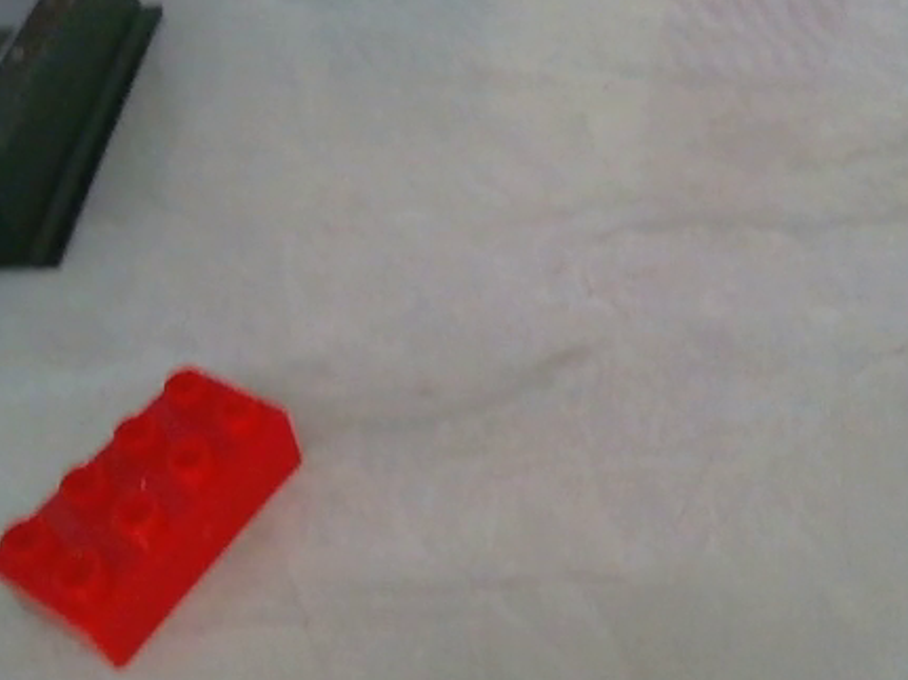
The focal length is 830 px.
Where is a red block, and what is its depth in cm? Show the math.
Pixel: (146, 508)
Endpoints: (53, 612), (246, 392)
Apparent span = sqrt((246 - 53)^2 + (612 - 392)^2) = 293 px
Physical span ≈ 6.1 cm
Distance from the camera = focal length * physical span / apparent span = 830 * 6.1 / 293 = 17.3 cm
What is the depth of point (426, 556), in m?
0.19
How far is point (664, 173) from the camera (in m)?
0.28
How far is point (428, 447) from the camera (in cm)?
20.7
